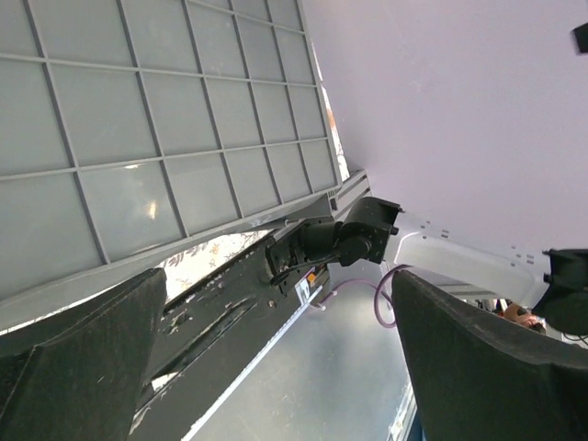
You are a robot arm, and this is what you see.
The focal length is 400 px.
**Question:** What distance separates the surface at (444, 323) from the camera?
[1] 21.5 cm
[2] 4.8 cm
[3] 10.2 cm
**Answer:** [3]

**Question:** Which is at less depth: the surface at (234, 260) or the surface at (37, 416)?
[1] the surface at (234, 260)
[2] the surface at (37, 416)
**Answer:** [2]

**Question:** From where the camera stands, is the surface at (164, 354) or the surface at (306, 334) closer?
[1] the surface at (164, 354)
[2] the surface at (306, 334)
**Answer:** [1]

**Question:** Give the depth of the surface at (208, 100) relative to the camera.
[1] 7.2 cm
[2] 25.9 cm
[3] 3.8 cm
[4] 13.7 cm
**Answer:** [2]

**Question:** Please give distance of the surface at (306, 334) from the surface at (208, 100).
[1] 15.7 cm
[2] 43.6 cm
[3] 26.1 cm
[4] 9.4 cm
**Answer:** [2]

**Question:** How far is the surface at (242, 104) from me, looking through this camera?
[1] 29.0 cm
[2] 14.7 cm
**Answer:** [1]

